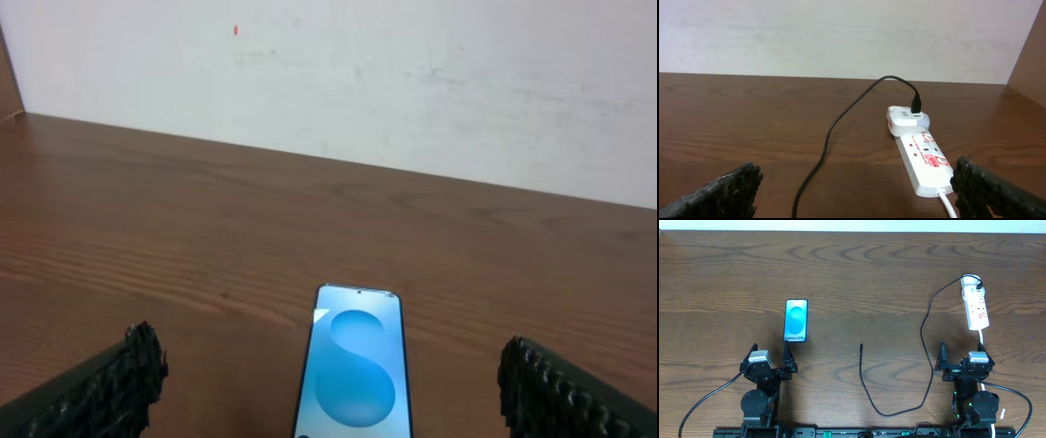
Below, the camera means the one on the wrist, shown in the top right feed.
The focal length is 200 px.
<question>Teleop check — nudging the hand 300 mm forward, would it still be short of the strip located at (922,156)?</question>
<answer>no</answer>
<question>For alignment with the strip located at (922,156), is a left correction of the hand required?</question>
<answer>no</answer>
